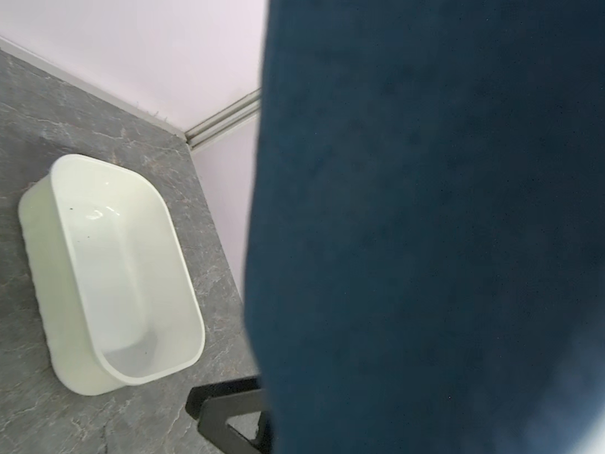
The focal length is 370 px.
distance from camera to point <111, 235>? In inches, please.
Answer:
21.2 inches.
What's the distance from my viewpoint to point <13, 100>? In inches, please.
Answer:
19.5 inches.
Depth reading at point <120, 257>? In inches, please.
Answer:
21.1 inches.
how far away is point <149, 372> from the camera in this shot
In inches, please.
Answer:
18.2 inches.
